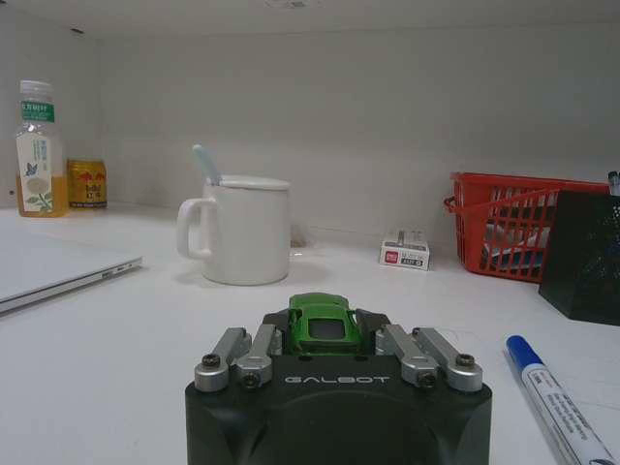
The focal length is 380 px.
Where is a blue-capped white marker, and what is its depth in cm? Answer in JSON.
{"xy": [577, 441], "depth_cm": 16.4}
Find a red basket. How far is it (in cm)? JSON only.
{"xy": [505, 212], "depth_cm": 41.9}
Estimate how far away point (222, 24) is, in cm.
61.3
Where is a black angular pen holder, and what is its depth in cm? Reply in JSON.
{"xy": [579, 285], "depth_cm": 32.5}
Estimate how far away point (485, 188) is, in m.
0.422
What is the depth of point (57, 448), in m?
0.153
